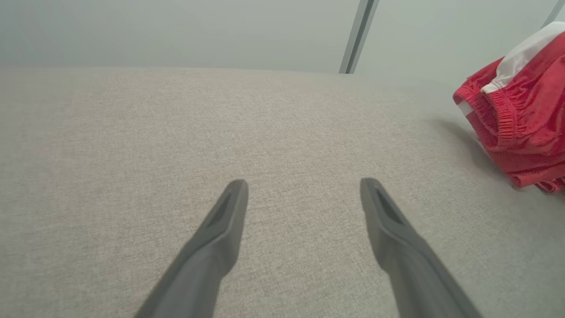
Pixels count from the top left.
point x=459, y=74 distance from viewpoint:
105 cm
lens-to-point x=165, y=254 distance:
17 cm
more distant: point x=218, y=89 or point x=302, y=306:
point x=218, y=89
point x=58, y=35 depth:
59 cm
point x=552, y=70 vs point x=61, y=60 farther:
point x=61, y=60
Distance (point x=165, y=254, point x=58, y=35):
63 cm
